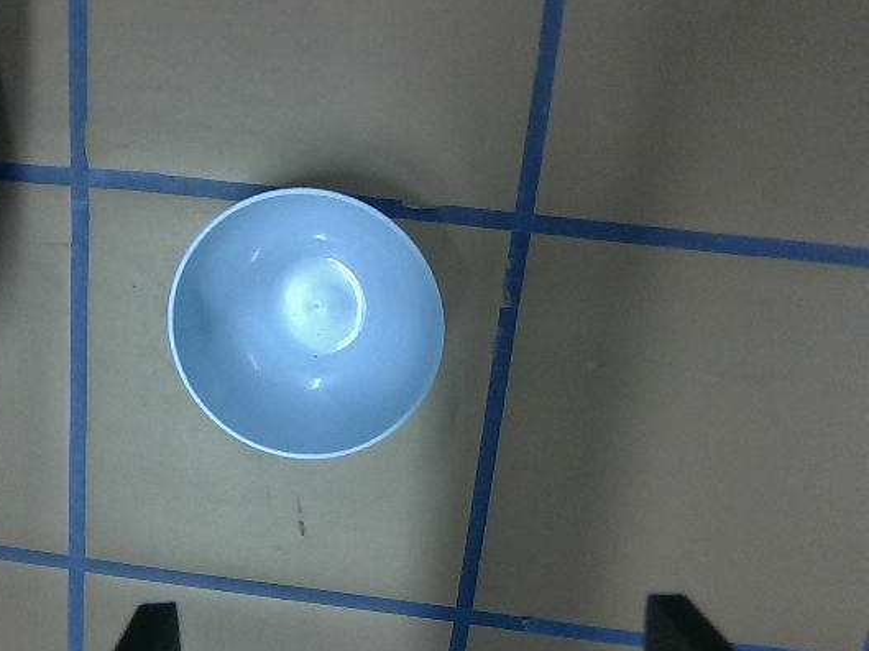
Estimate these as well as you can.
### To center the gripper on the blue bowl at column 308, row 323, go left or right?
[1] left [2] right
1

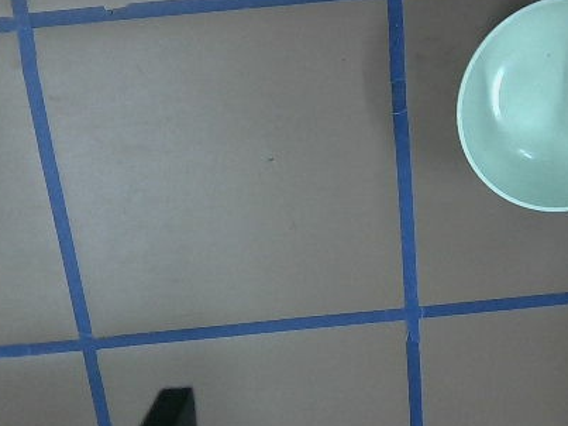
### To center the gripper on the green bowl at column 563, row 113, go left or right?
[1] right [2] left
1

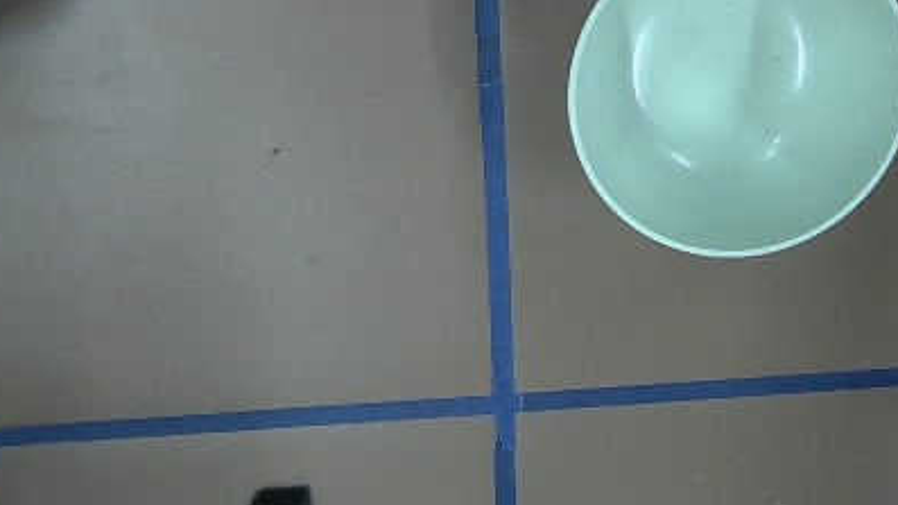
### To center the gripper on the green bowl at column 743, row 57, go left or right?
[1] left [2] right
2

